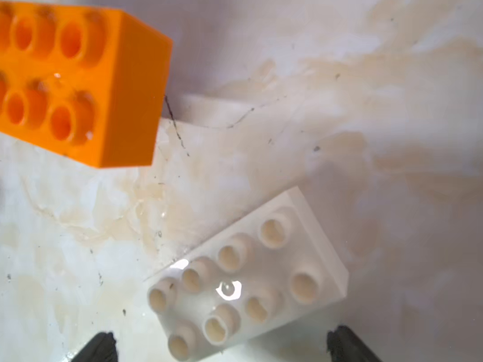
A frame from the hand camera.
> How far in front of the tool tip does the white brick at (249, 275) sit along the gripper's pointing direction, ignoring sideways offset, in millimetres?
10 millimetres.
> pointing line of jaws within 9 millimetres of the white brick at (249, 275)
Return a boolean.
False
